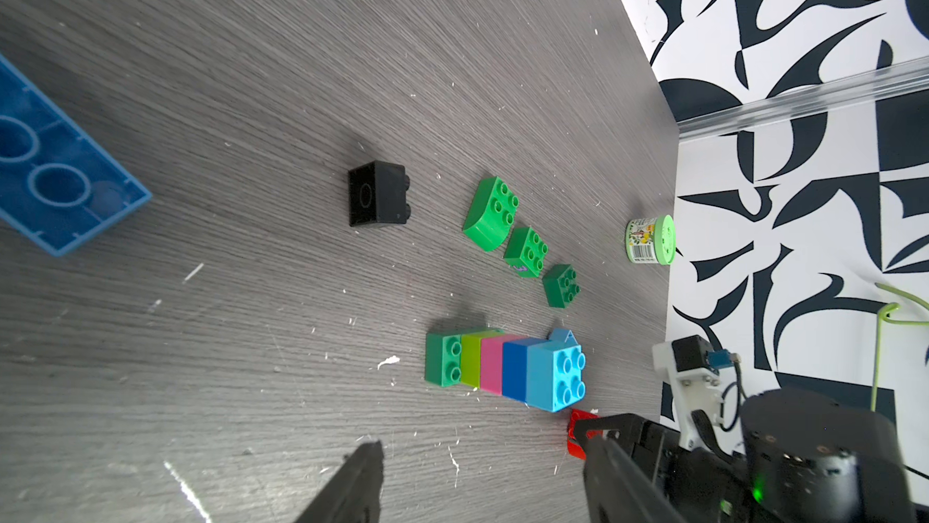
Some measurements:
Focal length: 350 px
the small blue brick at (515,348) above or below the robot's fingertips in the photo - above
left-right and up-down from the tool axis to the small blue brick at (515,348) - 0.021 meters right, then 0.052 meters down
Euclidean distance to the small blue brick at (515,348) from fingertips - 0.121 meters
